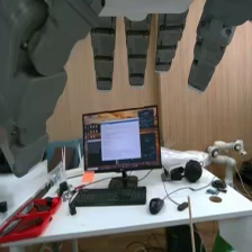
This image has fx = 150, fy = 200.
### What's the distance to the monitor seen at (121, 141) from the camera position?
About 105.4 centimeters.

